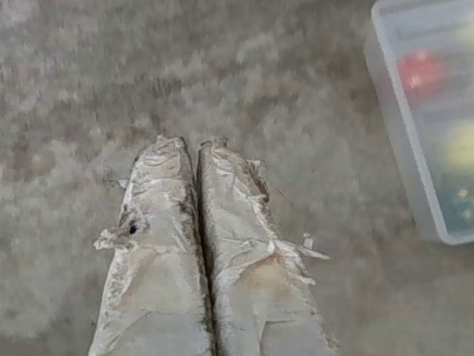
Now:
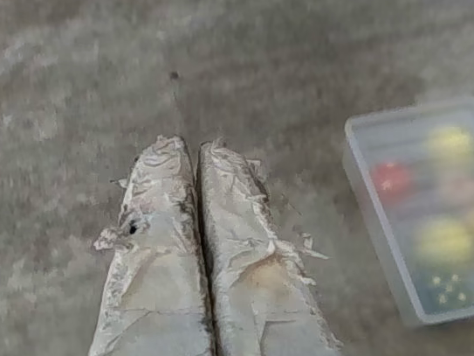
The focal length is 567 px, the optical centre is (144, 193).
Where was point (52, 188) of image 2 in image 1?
[29, 84]
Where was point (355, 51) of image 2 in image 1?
out of view
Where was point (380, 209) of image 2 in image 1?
[406, 111]
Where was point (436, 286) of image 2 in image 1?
[461, 200]
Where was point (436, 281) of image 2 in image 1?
[462, 194]
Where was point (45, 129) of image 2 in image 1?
[17, 10]
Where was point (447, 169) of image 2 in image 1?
out of view
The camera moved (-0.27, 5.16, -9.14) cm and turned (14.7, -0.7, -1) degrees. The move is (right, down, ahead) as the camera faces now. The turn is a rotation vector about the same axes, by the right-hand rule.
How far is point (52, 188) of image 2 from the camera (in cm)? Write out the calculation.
Match in image 1: (29, 84)
Lens distortion: small
Without the rotation = (29, 84) rotated by (-14.7, 0.7, 1) degrees = (39, 229)
Parallax in y = 229 - 188 = 41 px
Pixels from centre = 229 - 193 = 36 px
Depth = (focal length × move down - pixels from centre × move ahead) / parallax = (567 × 5.16 - 36 × (-9.14)) / 41 = (2925.72 - (-329.04)) / 41 = 3254.76 / 41 = 79.4 cm
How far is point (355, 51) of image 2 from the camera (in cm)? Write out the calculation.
Match in image 1: out of view, so can't triangulate
Estimated depth ≈ 86.7 cm
